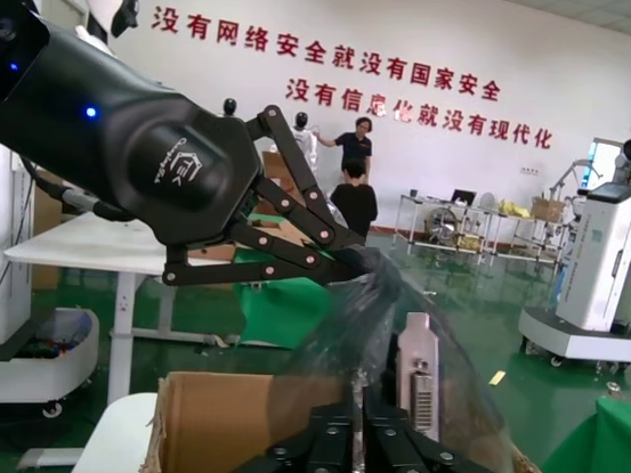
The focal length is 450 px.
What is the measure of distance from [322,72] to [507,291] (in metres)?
3.343

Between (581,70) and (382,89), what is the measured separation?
2.697m

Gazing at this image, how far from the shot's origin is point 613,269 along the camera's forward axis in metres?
2.625

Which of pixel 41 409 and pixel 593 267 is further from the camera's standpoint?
pixel 593 267

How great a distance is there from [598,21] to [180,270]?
6.981 m

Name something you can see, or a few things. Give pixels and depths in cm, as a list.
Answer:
- bag (378, 333): 16.4 cm
- box (212, 425): 43.8 cm

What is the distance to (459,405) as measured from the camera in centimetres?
15.9

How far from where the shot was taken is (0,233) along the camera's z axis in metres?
1.527

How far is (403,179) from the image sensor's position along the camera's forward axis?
5806mm

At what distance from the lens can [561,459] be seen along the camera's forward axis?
0.751 meters

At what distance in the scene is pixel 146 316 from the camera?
8.657ft

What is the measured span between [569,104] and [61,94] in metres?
6.842

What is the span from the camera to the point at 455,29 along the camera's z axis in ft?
18.009

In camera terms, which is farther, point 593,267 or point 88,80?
point 593,267

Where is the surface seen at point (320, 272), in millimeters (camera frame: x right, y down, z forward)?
(3, 18, 227)

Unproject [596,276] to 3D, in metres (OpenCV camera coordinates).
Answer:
(1.709, 0.243, 2.632)

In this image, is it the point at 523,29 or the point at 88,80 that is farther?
the point at 523,29

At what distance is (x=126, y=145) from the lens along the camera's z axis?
8.36 inches
